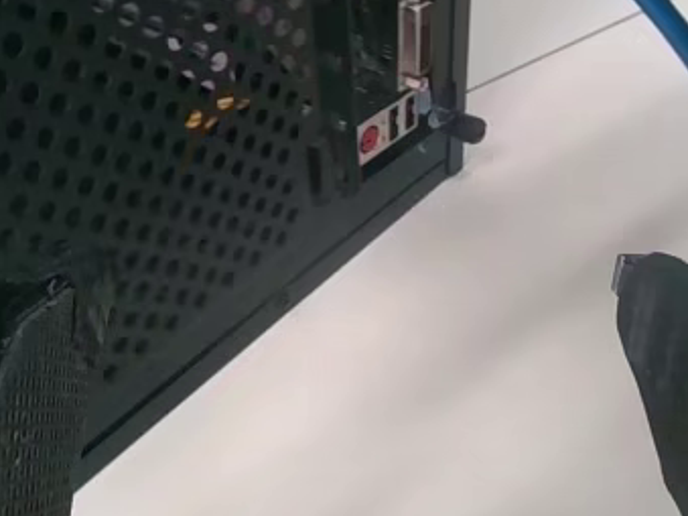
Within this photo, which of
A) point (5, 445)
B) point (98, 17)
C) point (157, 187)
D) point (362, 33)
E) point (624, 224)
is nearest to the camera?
point (5, 445)

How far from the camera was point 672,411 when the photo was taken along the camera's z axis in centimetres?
9.0

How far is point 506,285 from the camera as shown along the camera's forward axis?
0.269 m

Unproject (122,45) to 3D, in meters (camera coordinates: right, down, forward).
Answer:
(-0.047, -0.046, 0.166)

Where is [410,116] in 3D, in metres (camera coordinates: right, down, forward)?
(0.023, -0.048, 0.270)

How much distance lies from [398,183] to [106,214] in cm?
12.6

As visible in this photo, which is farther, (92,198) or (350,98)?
(350,98)

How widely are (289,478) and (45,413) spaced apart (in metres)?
0.148

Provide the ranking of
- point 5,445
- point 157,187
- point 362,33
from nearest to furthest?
point 5,445
point 157,187
point 362,33

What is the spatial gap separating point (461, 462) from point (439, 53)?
0.432 feet

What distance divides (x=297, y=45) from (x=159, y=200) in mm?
55

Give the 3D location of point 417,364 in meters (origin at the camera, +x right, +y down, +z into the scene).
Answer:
(0.022, 0.032, 0.248)

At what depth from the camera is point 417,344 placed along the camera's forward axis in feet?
0.832

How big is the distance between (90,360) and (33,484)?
2.3 centimetres

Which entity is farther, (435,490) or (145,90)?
(435,490)

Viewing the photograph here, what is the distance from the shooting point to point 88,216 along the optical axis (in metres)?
0.180

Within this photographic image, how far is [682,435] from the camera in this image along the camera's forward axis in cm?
8.8

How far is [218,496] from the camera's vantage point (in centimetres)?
21.8

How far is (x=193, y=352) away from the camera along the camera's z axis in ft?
0.763

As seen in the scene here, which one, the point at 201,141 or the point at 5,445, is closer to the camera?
the point at 5,445

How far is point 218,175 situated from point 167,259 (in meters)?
0.025

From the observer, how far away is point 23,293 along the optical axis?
0.270ft

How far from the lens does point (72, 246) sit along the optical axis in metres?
0.180
